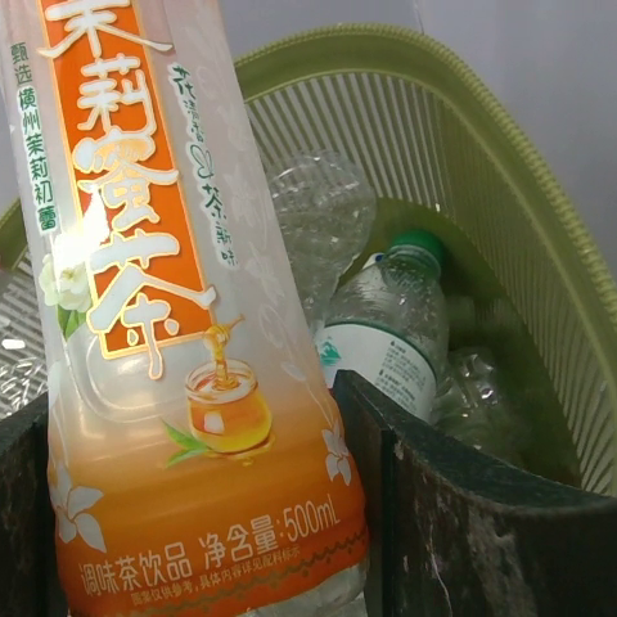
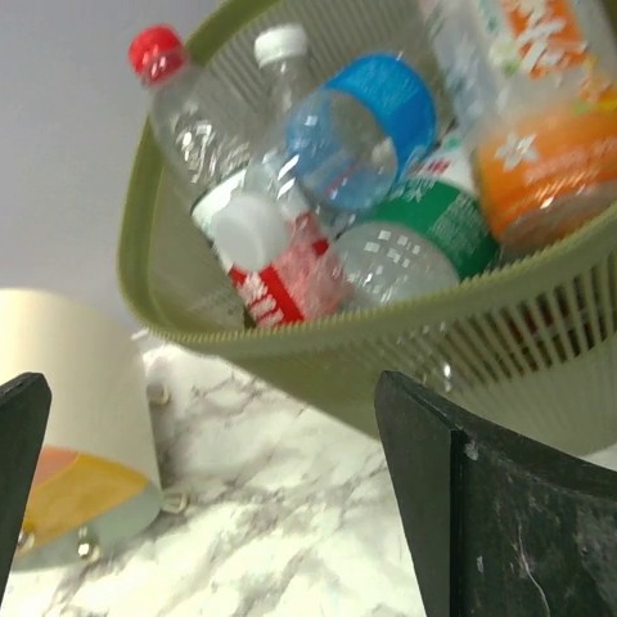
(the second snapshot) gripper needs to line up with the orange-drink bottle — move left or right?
Right.
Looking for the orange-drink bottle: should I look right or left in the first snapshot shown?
Left.
